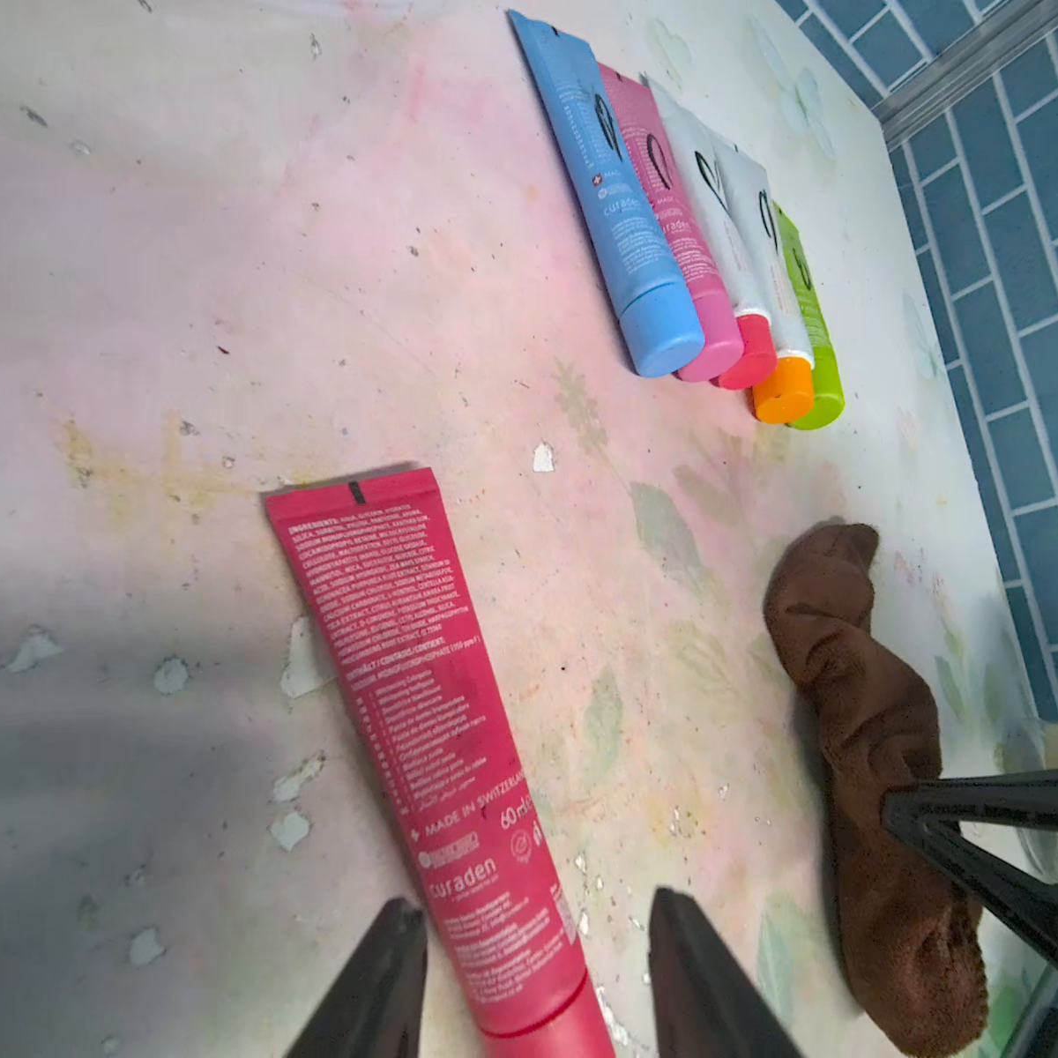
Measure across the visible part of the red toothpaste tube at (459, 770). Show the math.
Real span ≈ 3.2 cm
Opposite edges: (387, 794), (516, 753)
Span in pixels = √((516 - 387)² + (794 - 753)²) = 135 px
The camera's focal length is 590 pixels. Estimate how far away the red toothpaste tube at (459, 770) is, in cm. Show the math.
Depth = focal length · real span / span in pixels = 590 · 3.2 / 135 = 14.0 cm
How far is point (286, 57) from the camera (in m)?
0.17
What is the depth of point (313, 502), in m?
0.14
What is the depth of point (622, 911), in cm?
18.3
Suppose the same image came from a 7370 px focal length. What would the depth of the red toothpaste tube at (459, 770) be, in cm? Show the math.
Depth = focal length · real span / span in pixels = 7370 · 3.2 / 135 = 174.7 cm
